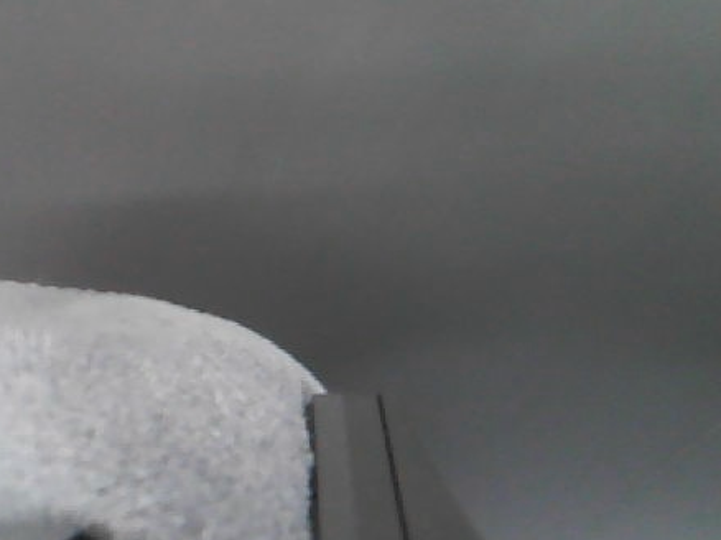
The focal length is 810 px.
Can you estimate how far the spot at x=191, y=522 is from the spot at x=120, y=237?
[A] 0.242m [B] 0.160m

A

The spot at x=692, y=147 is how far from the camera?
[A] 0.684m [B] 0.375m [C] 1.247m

B

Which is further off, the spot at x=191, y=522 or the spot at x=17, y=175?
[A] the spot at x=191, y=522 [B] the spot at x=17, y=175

B

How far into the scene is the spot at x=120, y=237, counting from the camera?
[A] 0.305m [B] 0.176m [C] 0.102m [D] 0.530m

A

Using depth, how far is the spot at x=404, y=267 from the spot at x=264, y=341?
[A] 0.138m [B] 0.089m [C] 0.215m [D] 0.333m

C

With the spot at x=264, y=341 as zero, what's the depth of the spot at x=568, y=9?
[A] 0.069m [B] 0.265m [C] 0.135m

B

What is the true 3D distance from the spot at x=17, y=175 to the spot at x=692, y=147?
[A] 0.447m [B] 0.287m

B

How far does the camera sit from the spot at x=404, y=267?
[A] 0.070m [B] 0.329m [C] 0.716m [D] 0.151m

B

